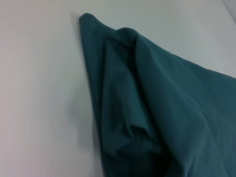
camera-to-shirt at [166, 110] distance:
22.9cm
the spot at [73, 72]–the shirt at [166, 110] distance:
10.4cm
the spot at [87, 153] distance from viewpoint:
19.7cm
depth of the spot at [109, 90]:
23.6cm
